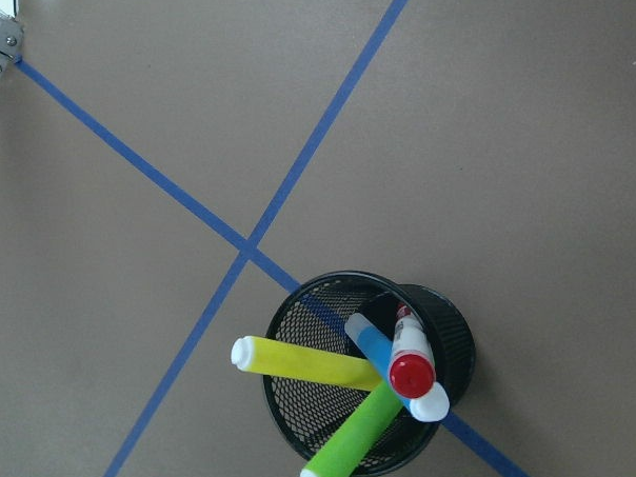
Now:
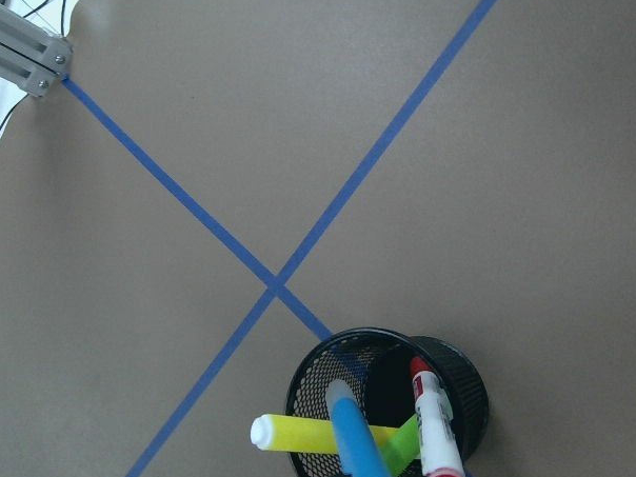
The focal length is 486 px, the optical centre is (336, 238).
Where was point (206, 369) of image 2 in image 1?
[186, 340]
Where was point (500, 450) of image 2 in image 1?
[483, 388]
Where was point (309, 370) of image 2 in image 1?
[280, 322]
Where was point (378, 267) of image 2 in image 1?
[349, 219]
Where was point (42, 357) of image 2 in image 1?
[21, 347]
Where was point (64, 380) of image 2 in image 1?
[45, 368]
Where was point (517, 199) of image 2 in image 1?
[483, 134]
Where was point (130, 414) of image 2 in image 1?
[113, 394]
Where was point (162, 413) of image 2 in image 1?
[146, 389]
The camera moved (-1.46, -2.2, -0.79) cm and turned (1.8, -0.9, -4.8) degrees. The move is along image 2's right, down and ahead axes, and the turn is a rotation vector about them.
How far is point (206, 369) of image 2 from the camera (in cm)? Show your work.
Same point in image 1: (186, 340)
Lens distortion: small
Corrected for the turn = (186, 340) rotated by (-1.8, 0.9, 4.8) degrees = (185, 343)
Disparity in y = 343 - 369 = -26 px
Pixels from centre = 343 - 238 = 105 px
Depth = (focal length * move down - pixels from centre * move ahead) / disparity = (486 * (-2.2) - 105 * (-0.79)) / (-26) = (-1069.2 - (-82.95)) / (-26) = -986.25 / (-26) = 37.9 cm
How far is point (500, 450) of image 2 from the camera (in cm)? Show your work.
Same point in image 1: (483, 388)
Lens distortion: small
Corrected for the turn = (483, 388) rotated by (-1.8, 0.9, 4.8) degrees = (479, 418)
Disparity in y = 418 - 450 = -32 px
Pixels from centre = 418 - 238 = 180 px
Depth = (focal length * move down - pixels from centre * move ahead) / disparity = (486 * (-2.2) - 180 * (-0.79)) / (-32) = (-1069.2 - (-142.2)) / (-32) = -927 / (-32) = 29.0 cm
